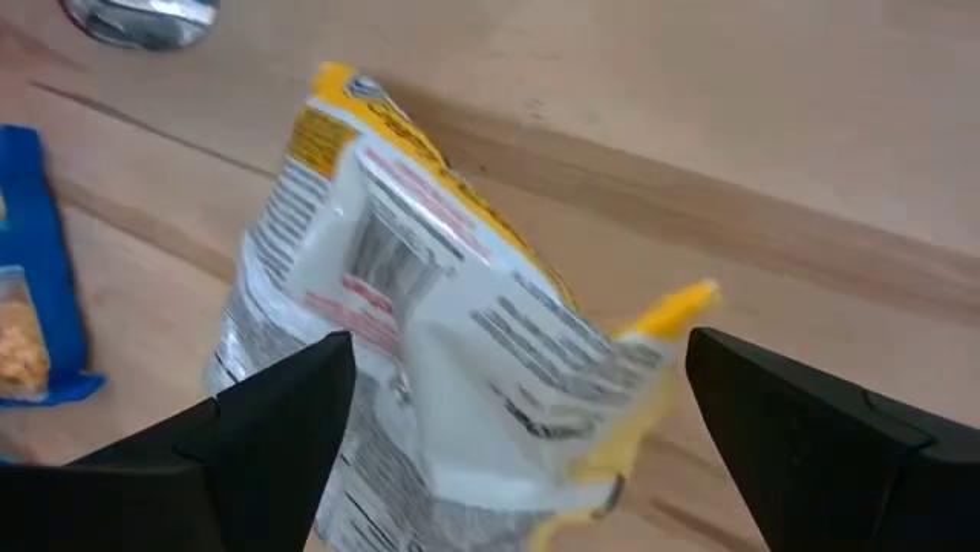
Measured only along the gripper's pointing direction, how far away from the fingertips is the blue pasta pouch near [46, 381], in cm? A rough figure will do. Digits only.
8
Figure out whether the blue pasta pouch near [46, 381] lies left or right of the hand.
left
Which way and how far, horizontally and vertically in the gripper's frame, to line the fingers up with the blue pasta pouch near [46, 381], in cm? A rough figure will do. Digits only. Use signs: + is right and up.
(-19, -5)
